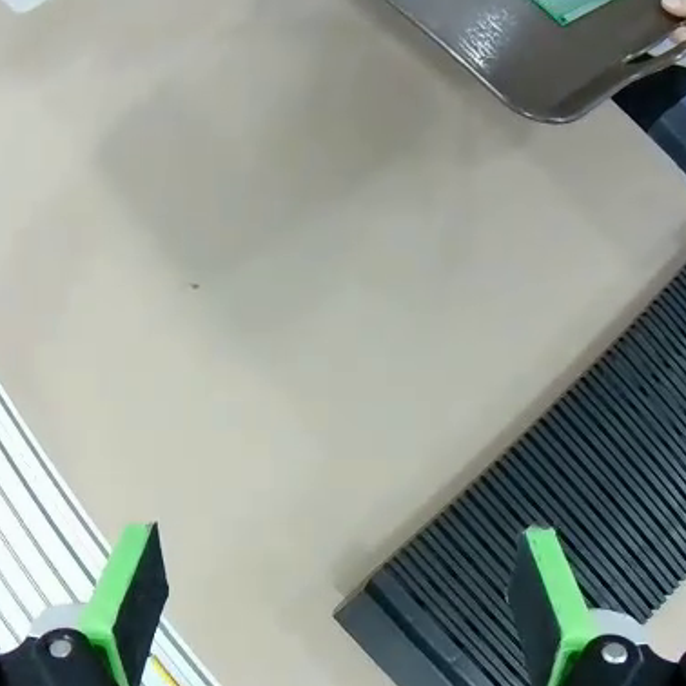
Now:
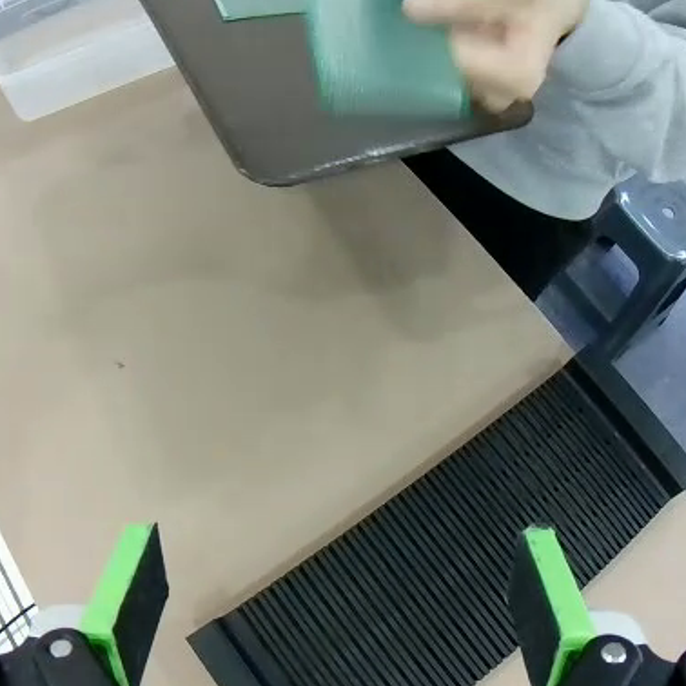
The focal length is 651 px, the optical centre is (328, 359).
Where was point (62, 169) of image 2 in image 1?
[77, 57]
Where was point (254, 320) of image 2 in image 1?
[350, 205]
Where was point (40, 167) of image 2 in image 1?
[50, 61]
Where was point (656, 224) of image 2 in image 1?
out of view
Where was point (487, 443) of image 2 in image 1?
[644, 331]
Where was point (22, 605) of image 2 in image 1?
hidden
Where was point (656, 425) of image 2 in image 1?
out of view
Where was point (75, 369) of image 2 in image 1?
[138, 298]
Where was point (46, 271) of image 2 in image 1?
[80, 183]
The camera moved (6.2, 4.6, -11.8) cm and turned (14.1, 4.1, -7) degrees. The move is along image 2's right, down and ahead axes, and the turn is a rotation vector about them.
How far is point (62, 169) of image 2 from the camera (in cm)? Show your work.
Match in image 1: (77, 57)
Lens distortion: too large to triangulate
Depth ≈ 73.2 cm
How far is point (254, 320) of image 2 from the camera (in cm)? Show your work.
Match in image 1: (350, 205)
Lens distortion: small
Corrected for the turn = (350, 205) rotated by (-14.1, -4.1, 7) degrees = (312, 369)
Shift in x = 312 - 254 = 58 px
Pixels from centre = 312 - 328 = -16 px
Depth = (focal length · move right - pixels from centre · move ahead) / shift = (651 · 6.2 - (-16) · (-11.8)) / 58 = (4036.2 - 188.8) / 58 = 3847.4 / 58 = 66.3 cm
